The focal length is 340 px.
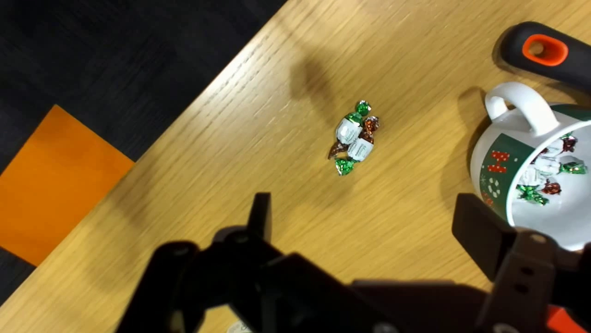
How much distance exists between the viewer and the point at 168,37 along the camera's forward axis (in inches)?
36.96

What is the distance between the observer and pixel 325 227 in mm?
383

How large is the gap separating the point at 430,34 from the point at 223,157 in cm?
22.3

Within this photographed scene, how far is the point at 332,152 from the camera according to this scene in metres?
0.339

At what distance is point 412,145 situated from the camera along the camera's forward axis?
1.135ft

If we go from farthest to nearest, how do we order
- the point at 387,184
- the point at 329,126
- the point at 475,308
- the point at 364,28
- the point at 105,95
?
the point at 105,95 → the point at 387,184 → the point at 329,126 → the point at 364,28 → the point at 475,308

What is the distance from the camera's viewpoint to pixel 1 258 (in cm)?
122.0

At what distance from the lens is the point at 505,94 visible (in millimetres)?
281

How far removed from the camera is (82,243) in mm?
375

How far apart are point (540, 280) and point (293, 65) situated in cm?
25.7

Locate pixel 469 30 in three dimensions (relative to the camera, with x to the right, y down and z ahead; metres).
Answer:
(0.152, -0.122, 0.302)

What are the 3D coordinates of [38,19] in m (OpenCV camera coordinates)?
(-0.688, -0.394, 0.899)

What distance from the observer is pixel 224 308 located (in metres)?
0.420

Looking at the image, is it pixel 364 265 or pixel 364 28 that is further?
pixel 364 265

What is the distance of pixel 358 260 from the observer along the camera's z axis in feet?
1.332

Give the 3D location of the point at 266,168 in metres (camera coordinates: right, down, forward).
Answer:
(-0.033, 0.000, 0.348)

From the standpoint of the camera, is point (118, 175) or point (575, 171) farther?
point (118, 175)

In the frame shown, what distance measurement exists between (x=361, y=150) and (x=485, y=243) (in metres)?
0.204

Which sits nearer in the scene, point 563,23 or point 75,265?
point 563,23

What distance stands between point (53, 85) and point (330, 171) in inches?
39.09

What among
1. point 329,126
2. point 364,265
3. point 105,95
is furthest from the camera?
point 105,95

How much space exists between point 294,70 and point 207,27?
2.421 ft

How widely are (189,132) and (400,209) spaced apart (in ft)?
0.785
